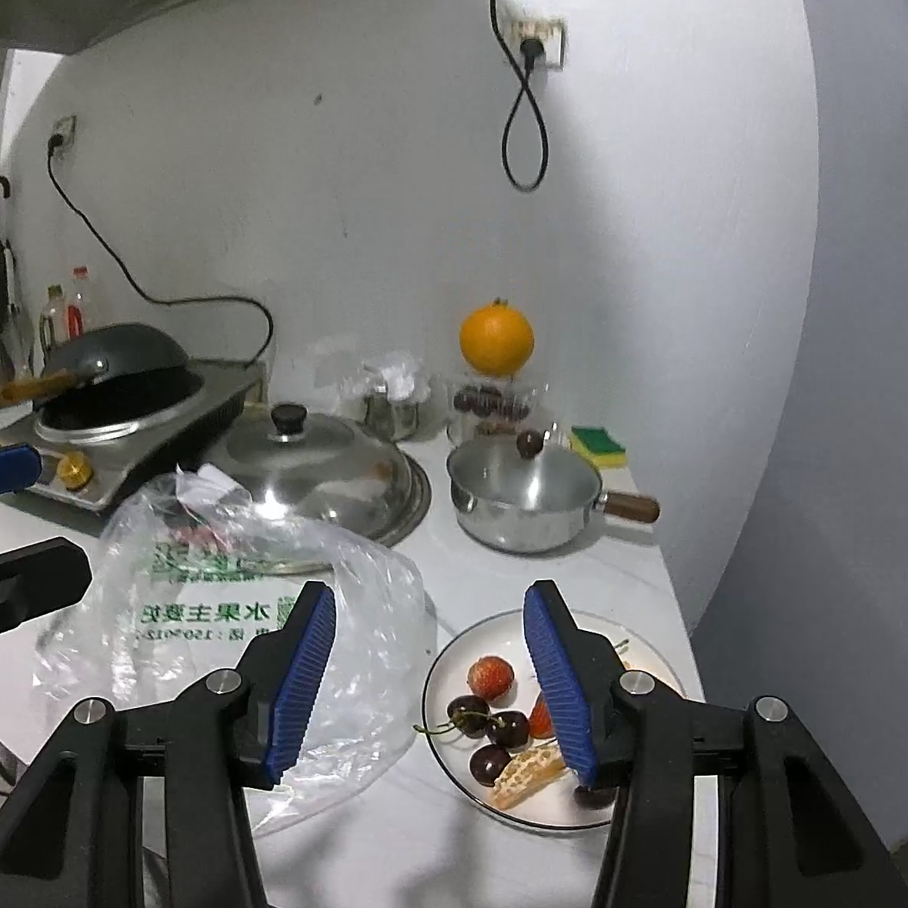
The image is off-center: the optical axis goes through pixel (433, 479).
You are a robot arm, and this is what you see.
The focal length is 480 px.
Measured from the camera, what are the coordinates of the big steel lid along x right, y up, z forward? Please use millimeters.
(-123, -5, 488)
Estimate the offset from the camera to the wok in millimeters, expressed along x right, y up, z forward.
(-468, 178, 586)
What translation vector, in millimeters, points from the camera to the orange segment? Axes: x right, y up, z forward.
(56, -172, 224)
